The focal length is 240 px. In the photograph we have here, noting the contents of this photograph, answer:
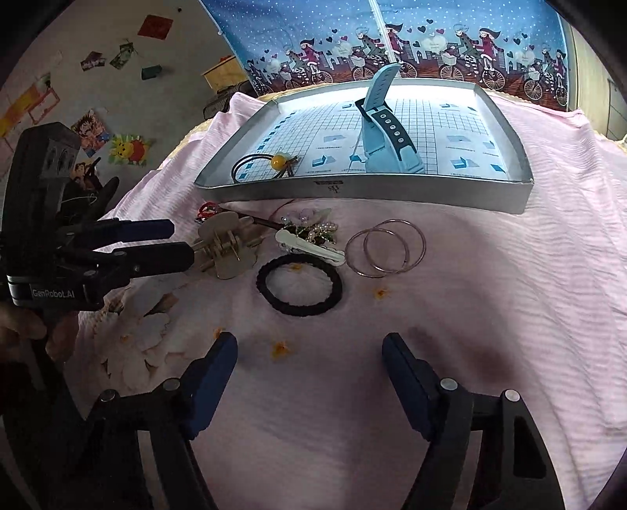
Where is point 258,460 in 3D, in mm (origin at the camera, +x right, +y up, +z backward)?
(-24, -89, -88)

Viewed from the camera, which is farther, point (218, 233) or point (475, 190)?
point (218, 233)

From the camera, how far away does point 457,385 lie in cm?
6.7

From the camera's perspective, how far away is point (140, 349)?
0.14 metres

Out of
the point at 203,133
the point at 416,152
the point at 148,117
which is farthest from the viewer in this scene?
the point at 148,117

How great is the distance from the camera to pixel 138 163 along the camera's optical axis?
147.9 centimetres

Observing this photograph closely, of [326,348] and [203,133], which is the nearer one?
[326,348]

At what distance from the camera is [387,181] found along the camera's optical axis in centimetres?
16.1

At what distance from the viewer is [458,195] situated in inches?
5.70

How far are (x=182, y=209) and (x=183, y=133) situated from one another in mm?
2149

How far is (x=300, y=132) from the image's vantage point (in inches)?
11.24

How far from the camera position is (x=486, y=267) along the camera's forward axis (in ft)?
0.40

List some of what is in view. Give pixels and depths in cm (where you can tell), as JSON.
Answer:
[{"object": "hoop rings", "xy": [386, 247]}, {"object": "tray", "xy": [392, 192], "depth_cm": 17.1}, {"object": "black hair tie", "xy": [299, 284]}, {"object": "flower clip", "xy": [309, 235], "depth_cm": 17.5}]

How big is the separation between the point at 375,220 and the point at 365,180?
32mm

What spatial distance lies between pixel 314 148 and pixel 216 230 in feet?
0.53

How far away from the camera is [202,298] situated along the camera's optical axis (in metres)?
0.16

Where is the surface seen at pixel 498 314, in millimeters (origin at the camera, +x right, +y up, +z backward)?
(104, -23, -101)

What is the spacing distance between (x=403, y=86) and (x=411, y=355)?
36.6cm
